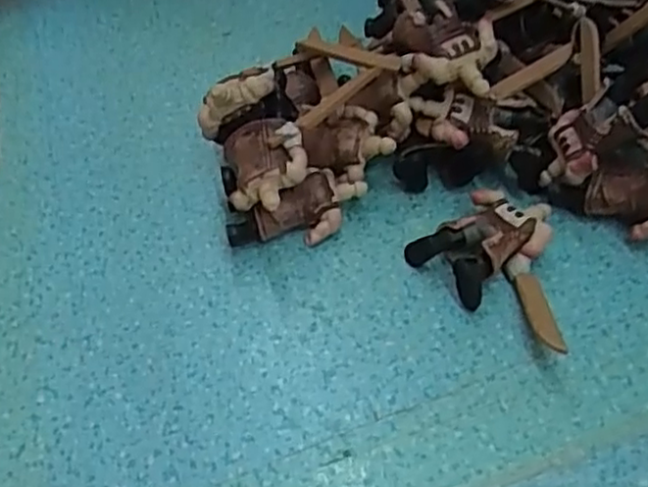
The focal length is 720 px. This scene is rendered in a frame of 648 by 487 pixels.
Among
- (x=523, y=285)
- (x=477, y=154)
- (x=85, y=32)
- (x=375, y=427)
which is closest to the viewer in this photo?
(x=375, y=427)

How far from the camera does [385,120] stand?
315 millimetres

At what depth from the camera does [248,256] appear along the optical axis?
0.301m

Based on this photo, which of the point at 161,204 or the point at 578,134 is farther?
the point at 161,204

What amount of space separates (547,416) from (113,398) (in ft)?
0.499

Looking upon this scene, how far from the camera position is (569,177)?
0.290m

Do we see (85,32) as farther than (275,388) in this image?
Yes

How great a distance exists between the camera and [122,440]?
24.6 centimetres

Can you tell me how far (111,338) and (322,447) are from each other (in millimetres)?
93

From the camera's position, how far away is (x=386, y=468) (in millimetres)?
234

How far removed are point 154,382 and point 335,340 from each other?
0.224 feet

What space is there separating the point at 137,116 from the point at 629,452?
27.2 cm

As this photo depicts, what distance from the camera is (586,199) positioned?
0.294 metres

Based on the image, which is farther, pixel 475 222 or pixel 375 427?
pixel 475 222

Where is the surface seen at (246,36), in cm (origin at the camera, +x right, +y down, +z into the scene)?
(-4.5, -12.1, 42.0)

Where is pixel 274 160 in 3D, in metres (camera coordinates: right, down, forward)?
(-0.020, -0.033, 0.285)

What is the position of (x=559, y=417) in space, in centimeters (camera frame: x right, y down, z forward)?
(7.9, 5.9, 24.4)

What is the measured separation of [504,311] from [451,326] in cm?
2.2

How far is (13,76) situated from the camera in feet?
1.315

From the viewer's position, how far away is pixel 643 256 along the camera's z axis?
0.948 feet

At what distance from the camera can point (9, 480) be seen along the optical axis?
0.779 feet

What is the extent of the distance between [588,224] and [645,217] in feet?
0.079

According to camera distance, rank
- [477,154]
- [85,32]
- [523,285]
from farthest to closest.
[85,32] → [477,154] → [523,285]
